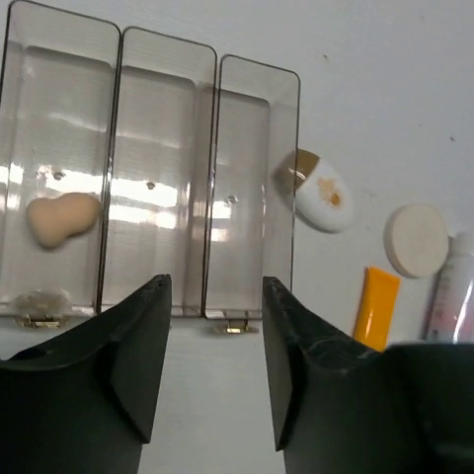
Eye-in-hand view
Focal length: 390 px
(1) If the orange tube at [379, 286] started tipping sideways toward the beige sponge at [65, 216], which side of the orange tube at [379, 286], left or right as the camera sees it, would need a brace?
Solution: left
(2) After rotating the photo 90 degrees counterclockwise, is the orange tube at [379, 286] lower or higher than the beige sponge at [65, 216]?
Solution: higher
